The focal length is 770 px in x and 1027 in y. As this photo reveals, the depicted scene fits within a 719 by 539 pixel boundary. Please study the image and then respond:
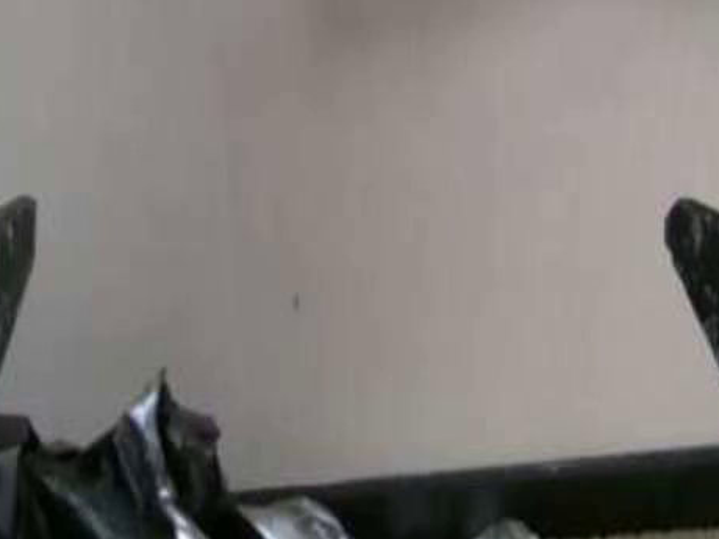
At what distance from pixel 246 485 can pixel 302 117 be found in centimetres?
21.1

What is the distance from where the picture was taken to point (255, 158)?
44.3cm

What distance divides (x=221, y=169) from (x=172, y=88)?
46mm

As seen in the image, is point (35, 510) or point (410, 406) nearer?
point (35, 510)

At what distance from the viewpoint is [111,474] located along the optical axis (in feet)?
1.286

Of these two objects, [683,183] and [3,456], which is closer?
[3,456]

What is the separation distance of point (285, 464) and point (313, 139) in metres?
0.185

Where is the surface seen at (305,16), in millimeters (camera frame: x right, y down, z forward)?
(-30, -104, 412)

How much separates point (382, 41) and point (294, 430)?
21.1 centimetres

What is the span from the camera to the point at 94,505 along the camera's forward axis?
37.3 cm

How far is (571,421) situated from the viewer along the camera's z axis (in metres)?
0.534

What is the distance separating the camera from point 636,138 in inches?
18.00

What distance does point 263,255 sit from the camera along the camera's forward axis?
1.536 ft

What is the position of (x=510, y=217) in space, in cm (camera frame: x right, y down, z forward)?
(8.9, -2.4, 47.1)

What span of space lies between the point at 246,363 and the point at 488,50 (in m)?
0.212

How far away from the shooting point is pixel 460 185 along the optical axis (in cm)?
46.0

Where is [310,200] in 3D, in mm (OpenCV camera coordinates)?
(-31, -31, 456)

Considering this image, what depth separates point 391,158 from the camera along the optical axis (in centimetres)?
45.0

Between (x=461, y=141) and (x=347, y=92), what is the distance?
7.0 cm

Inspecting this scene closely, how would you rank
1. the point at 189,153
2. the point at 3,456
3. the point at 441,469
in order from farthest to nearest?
the point at 441,469
the point at 189,153
the point at 3,456

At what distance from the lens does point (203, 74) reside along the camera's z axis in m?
0.420

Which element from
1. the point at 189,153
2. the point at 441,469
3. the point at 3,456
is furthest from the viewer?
the point at 441,469

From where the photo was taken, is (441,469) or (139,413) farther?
(441,469)
